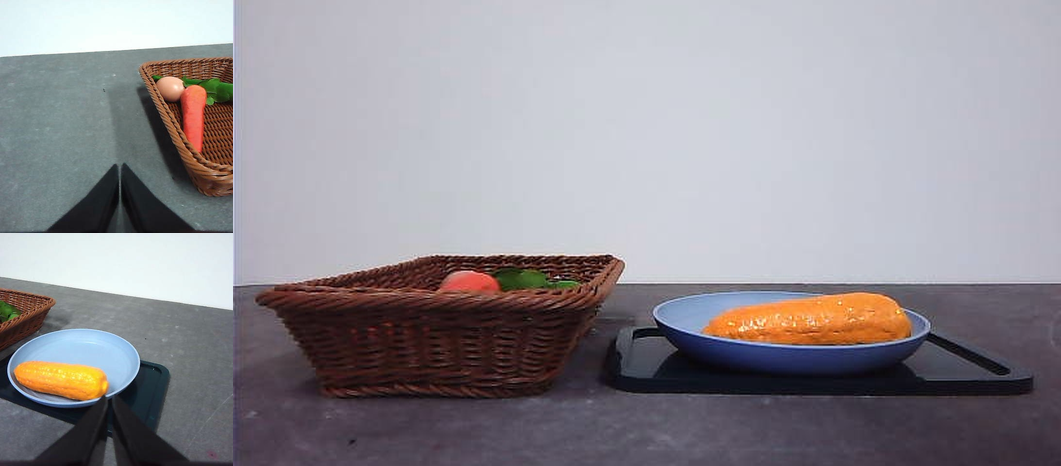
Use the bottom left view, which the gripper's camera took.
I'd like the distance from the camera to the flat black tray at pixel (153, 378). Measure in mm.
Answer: 353 millimeters
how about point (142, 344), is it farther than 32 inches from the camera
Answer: No
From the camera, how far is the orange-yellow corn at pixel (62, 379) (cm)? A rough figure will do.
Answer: 28 centimeters
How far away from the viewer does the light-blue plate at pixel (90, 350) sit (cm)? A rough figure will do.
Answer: 40 centimeters
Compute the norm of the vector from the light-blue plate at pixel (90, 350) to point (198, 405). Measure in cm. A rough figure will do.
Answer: 20 centimeters
